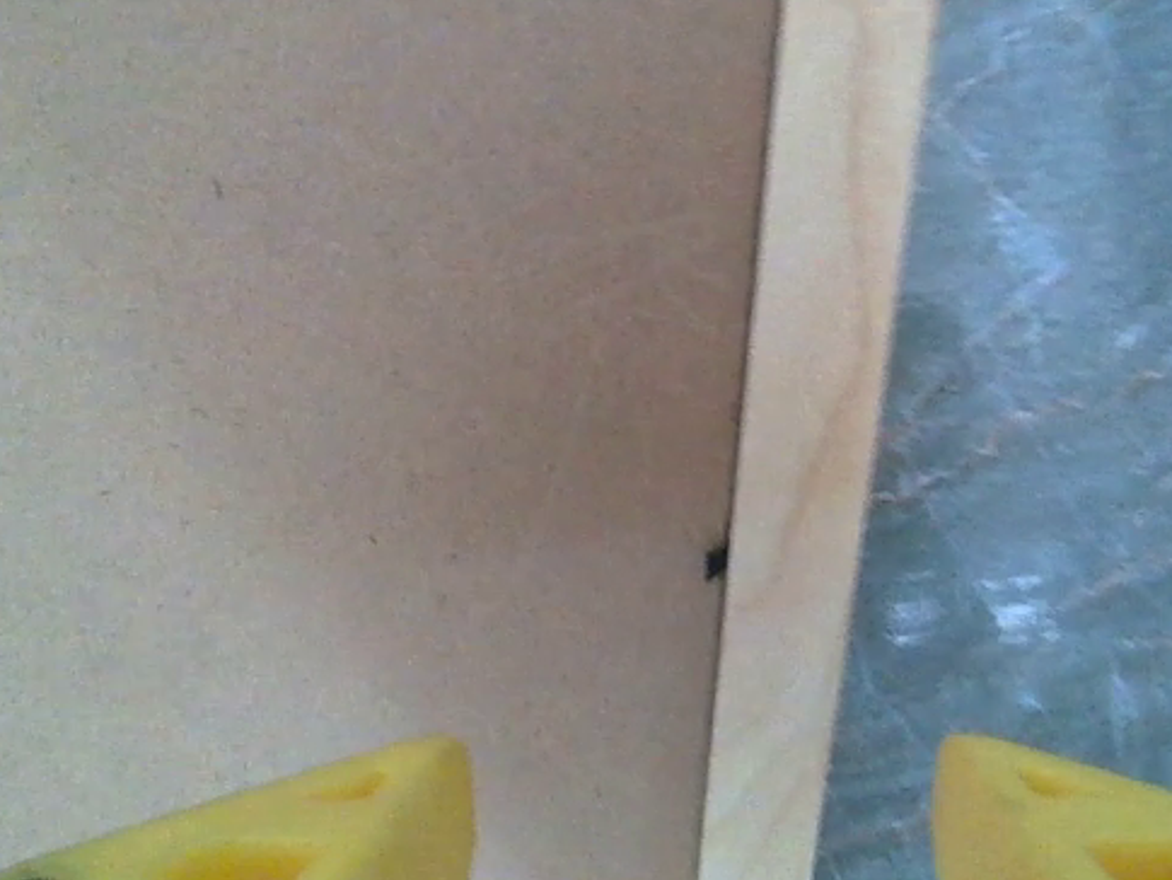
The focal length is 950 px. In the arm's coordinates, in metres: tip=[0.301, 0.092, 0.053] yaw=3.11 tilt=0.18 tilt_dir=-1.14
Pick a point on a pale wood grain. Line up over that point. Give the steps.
Pale wood grain: at (863, 39)
Spot straight below the gripper: (723, 605)
Offset right in the picture ≈ 0.014 m
Offset up in the picture ≈ 0.070 m
Picture right, in the arm's axes = (cos(yaw), sin(yaw)) = (cos(3.11), sin(3.11)) = (-1.000, 0.032)
Picture up, in the arm's axes = (-sin(yaw), cos(yaw)) = (-0.032, -1.000)
Move = offset right × picture right + offset up × picture up = 0.014 × (-1.000, 0.032) + 0.070 × (-0.032, -1.000) = (-0.016, -0.070) m
Target = tip + move = (0.301, 0.092) + (-0.016, -0.070) = (0.285, 0.022) m
Distance to move = √((-0.016)² + (-0.070)²) = 0.072 m
Lined up already (within 0.02 m)? 0.072 ≥ 0.02, so no
